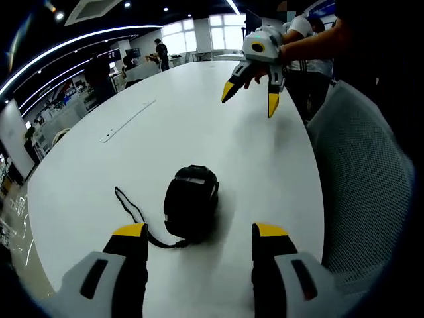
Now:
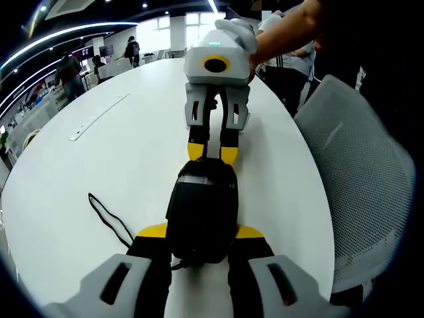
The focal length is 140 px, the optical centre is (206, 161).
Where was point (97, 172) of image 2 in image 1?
[124, 170]
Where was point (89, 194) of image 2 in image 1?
[115, 188]
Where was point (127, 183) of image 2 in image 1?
[148, 180]
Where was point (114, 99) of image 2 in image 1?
[143, 103]
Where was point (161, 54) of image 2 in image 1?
[189, 56]
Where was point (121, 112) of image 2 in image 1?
[148, 118]
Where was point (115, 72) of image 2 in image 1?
[143, 75]
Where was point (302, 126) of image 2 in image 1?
[317, 135]
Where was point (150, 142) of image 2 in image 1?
[171, 147]
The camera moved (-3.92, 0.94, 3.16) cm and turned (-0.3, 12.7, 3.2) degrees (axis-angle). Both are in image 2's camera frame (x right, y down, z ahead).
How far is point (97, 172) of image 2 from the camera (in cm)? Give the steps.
Match in image 1: (124, 170)
Lens distortion: too large to triangulate
Estimated depth ≈ 18.6 cm
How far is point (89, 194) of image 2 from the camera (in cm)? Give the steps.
Match in image 1: (115, 188)
Lens distortion: too large to triangulate
Estimated depth ≈ 15.0 cm
